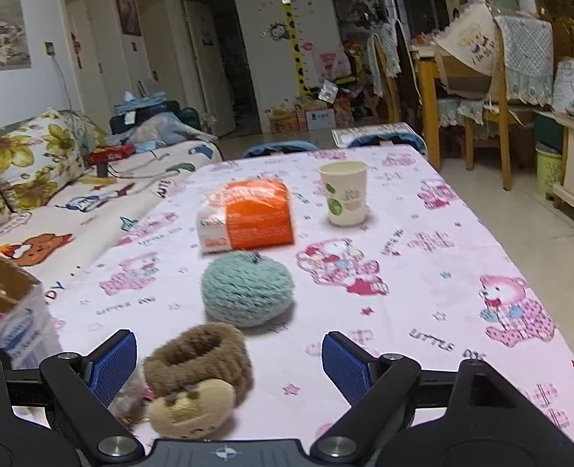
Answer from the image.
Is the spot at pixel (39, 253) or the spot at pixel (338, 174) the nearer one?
the spot at pixel (338, 174)
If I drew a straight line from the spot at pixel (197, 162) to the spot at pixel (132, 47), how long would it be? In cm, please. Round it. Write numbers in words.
two hundred three centimetres
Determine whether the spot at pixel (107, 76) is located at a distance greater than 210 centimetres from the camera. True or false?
true
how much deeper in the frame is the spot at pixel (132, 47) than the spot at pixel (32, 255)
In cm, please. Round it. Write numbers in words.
one hundred ninety-six centimetres
